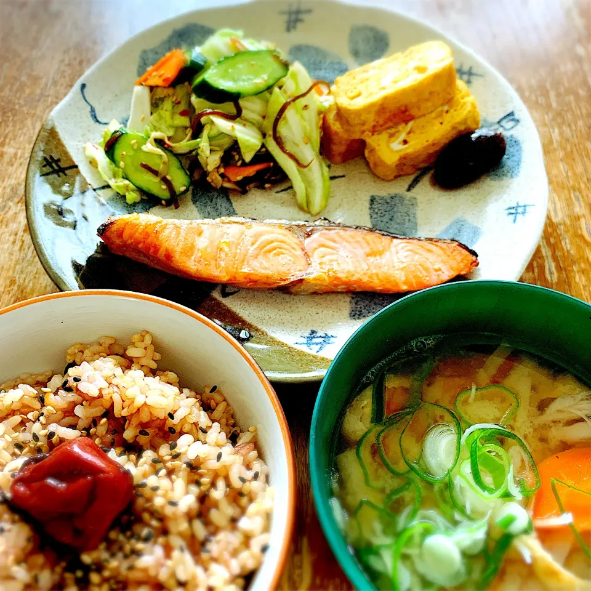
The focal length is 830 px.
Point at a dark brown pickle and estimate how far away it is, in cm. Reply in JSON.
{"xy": [468, 158], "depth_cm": 34.2}
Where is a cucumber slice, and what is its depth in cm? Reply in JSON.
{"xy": [239, 76], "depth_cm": 35.6}
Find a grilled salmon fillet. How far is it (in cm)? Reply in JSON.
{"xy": [289, 253], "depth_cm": 32.3}
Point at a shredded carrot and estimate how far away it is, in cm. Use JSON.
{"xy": [164, 69], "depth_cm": 36.1}
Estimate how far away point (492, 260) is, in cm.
32.6
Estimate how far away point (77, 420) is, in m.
0.259
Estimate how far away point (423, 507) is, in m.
0.252
